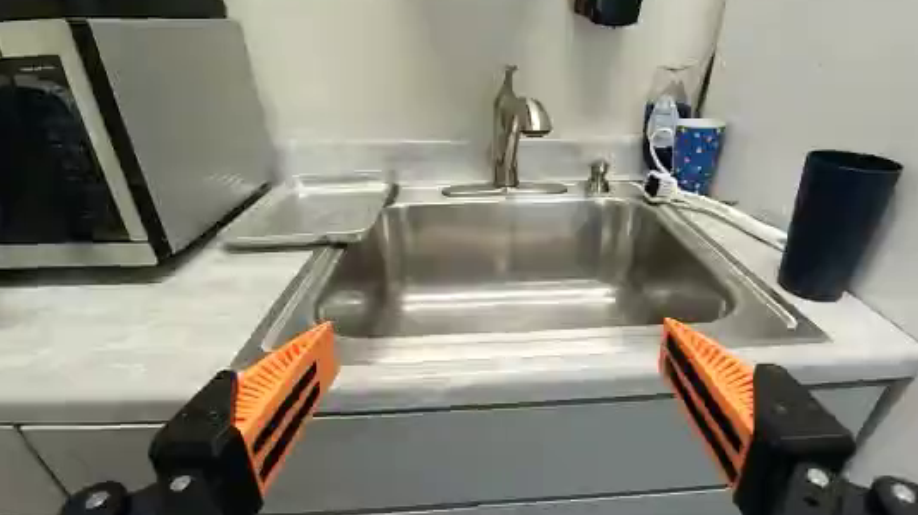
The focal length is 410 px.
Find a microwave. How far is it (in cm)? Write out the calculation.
Position in the image: (109, 139)
Edges: (98, 20), (104, 265)
Apparent size = √((104 - 98)² + (265 - 20)²) = 245 px
Physical size ≈ 30.0 cm
Distance = focal length × physical size / apparent size = 410 × 30.0 / 245 = 50.2 cm
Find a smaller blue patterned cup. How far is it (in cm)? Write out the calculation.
Position in the image: (697, 145)
Edges: (674, 151), (716, 158)
Apparent size = √((716 - 674)² + (158 - 151)²) = 43 px
Physical size ≈ 7.8 cm
Distance = focal length × physical size / apparent size = 410 × 7.8 / 43 = 74.4 cm
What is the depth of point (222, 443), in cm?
11.0
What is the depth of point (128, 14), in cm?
51.5
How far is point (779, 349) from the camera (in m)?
0.43
